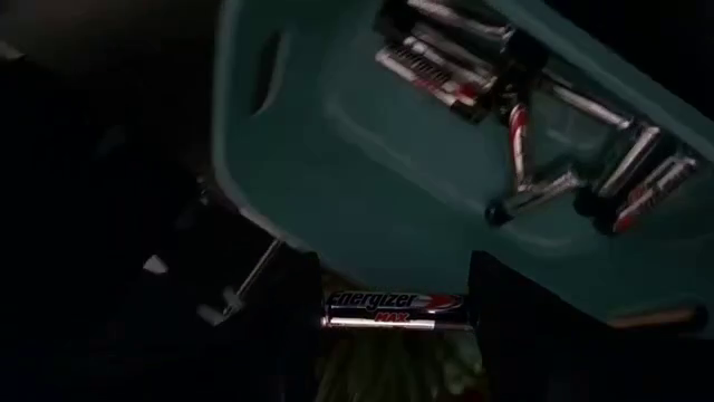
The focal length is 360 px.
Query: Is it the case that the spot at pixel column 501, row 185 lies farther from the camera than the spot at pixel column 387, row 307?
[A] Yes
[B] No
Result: A
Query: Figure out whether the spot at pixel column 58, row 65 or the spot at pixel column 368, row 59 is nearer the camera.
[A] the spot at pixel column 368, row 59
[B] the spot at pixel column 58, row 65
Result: A
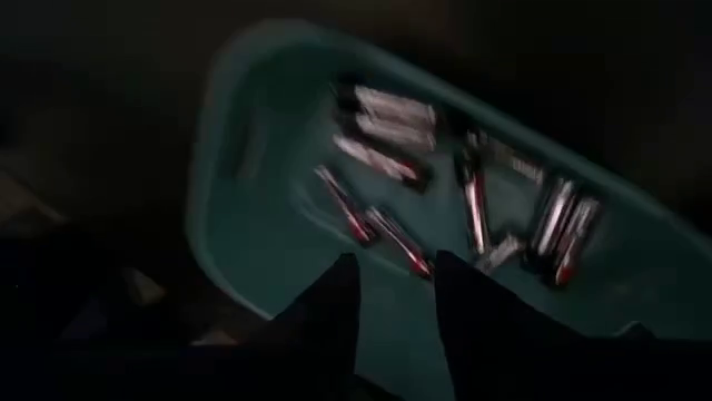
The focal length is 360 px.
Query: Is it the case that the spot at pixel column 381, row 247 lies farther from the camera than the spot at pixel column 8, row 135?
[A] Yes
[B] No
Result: B
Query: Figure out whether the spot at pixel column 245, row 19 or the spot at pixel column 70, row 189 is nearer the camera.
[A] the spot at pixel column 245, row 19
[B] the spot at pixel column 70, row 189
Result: A
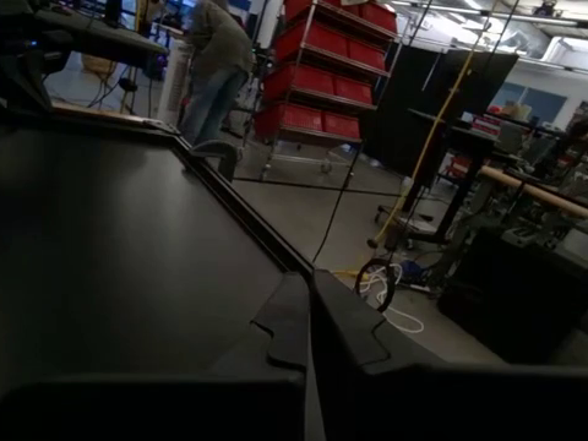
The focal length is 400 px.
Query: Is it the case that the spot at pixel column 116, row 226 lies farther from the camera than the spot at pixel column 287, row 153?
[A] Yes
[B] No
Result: B
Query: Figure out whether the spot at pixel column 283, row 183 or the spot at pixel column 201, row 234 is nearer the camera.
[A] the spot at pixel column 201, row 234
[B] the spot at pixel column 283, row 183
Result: A
